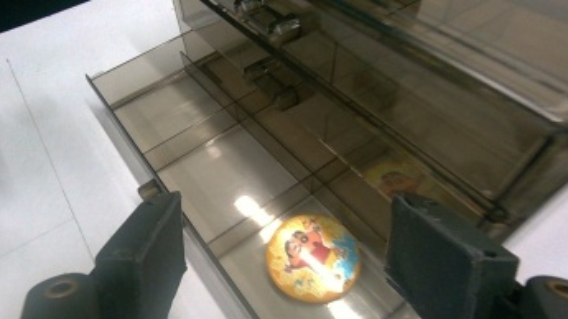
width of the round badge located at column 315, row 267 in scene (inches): 1.7
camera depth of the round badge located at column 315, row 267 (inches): 6.6
